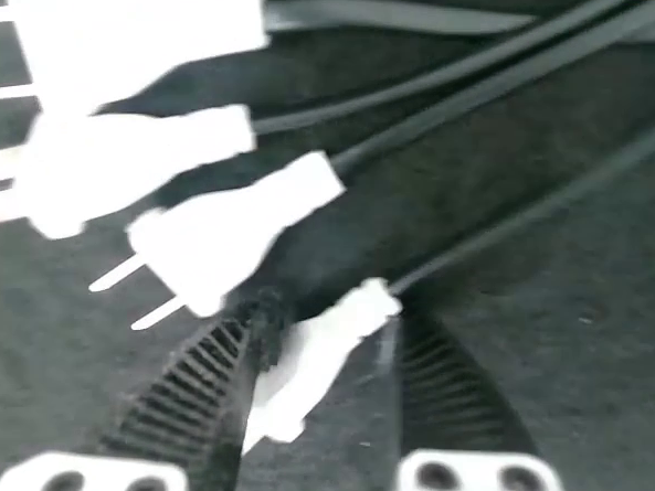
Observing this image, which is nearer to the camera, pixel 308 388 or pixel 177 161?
pixel 177 161

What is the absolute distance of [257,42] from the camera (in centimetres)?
8.7

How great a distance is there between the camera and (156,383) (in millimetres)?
96

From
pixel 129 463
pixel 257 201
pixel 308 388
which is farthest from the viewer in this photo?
pixel 308 388

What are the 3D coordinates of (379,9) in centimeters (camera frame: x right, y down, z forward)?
(0.9, -3.9, 8.4)

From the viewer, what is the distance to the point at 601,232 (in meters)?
0.104

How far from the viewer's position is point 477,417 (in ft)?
0.289

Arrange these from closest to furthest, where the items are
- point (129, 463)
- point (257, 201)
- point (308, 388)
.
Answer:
point (129, 463), point (257, 201), point (308, 388)

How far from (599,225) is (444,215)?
0.106 ft

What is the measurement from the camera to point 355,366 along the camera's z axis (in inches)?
4.87

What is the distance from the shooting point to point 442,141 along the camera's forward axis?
0.097 meters

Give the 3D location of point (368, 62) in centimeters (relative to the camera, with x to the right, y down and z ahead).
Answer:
(0.7, -3.3, 9.0)

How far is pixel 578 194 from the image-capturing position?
0.101 metres

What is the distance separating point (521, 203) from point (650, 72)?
3.2cm

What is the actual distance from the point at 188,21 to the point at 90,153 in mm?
30

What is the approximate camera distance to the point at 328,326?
0.372ft

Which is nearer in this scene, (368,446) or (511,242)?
(511,242)

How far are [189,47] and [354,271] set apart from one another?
0.180 ft

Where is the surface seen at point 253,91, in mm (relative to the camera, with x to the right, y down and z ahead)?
(-14, -28, 92)

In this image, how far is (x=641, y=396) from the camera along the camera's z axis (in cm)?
12.7

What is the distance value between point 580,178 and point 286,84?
0.061 metres
